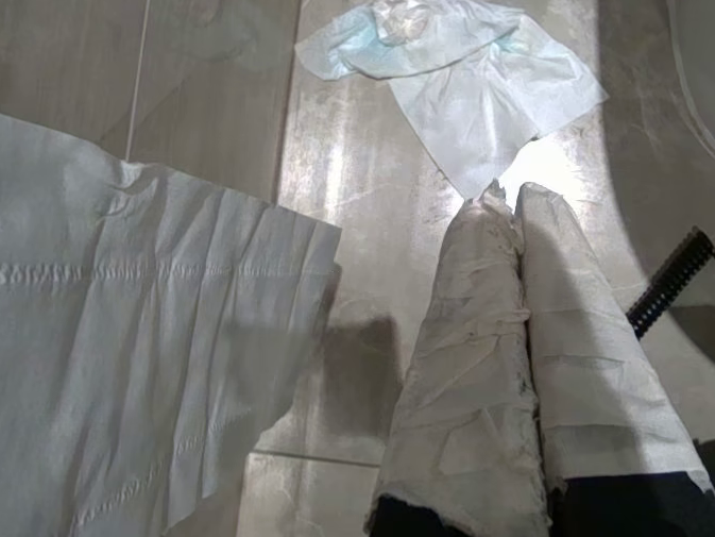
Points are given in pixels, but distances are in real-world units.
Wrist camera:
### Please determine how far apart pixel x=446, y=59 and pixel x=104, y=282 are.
52 cm.

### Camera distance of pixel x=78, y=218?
13 cm.

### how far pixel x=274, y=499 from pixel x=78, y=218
58 cm.

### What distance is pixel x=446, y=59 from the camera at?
61 cm.

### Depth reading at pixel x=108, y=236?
14 cm.

